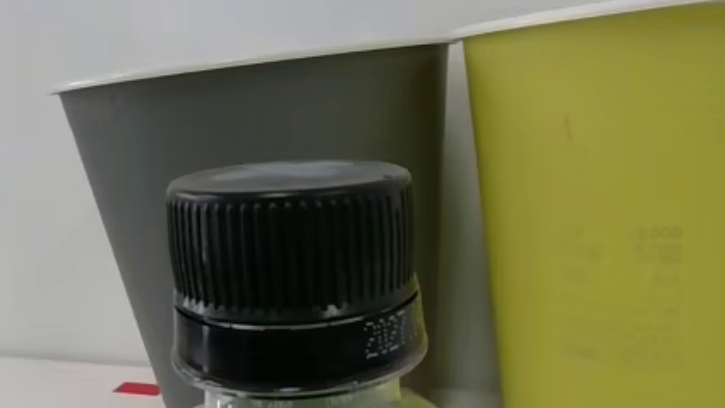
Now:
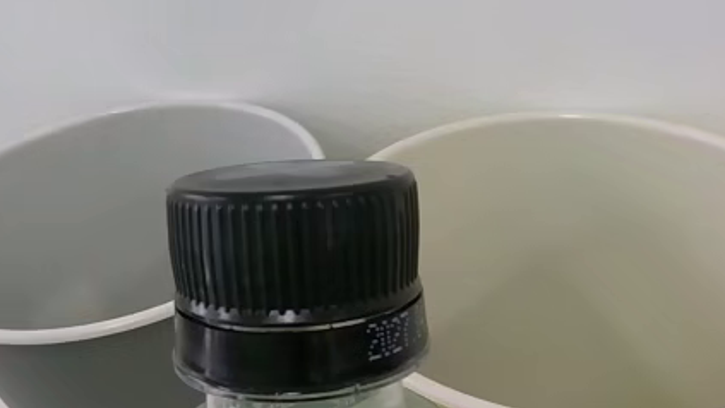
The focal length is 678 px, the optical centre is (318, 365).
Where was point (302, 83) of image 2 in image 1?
[420, 21]
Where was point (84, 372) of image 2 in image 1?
[220, 122]
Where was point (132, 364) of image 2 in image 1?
[269, 114]
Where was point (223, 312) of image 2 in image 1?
moved
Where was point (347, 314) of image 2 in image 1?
moved
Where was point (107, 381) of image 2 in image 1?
[240, 139]
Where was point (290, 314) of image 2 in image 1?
moved
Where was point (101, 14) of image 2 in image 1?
out of view
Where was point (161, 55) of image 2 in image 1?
[294, 12]
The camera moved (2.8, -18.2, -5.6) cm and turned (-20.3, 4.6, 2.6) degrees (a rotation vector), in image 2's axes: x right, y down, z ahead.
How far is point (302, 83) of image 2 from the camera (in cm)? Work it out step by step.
Match in image 1: (420, 21)
Lens distortion: small
Corrected for the turn = (420, 21) rotated by (20.3, -4.6, -2.6) degrees = (360, -366)
Parallax in y = -366 - 83 = -449 px
Pixels from centre = -366 - 365 = -731 px
Depth = (focal length · move down - pixels from centre · move ahead) / parallax = (678 · (-18.2) - (-731) · (-5.6)) / (-449) = (-12339.6 - 4093.6) / (-449) = -16433.2 / (-449) = 36.6 cm
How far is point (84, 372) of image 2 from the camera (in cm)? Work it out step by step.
Match in image 1: (220, 122)
Lens distortion: small
Corrected for the turn = (220, 122) rotated by (20.3, -4.6, -2.6) degrees = (113, -205)
Parallax in y = -205 - 372 = -577 px
Pixels from centre = -205 - 365 = -570 px
Depth = (focal length · move down - pixels from centre · move ahead) / parallax = (678 · (-18.2) - (-570) · (-5.6)) / (-577) = (-12339.6 - 3192) / (-577) = -15531.6 / (-577) = 26.9 cm
